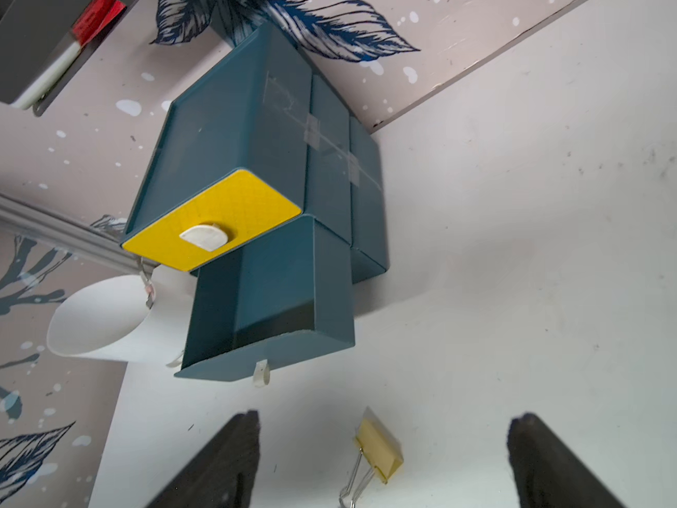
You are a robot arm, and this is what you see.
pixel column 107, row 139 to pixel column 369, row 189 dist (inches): 19.3
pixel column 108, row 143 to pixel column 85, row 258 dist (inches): 11.8
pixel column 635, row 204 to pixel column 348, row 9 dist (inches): 16.6
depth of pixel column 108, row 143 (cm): 65.5
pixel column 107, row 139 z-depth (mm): 649
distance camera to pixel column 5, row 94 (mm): 385
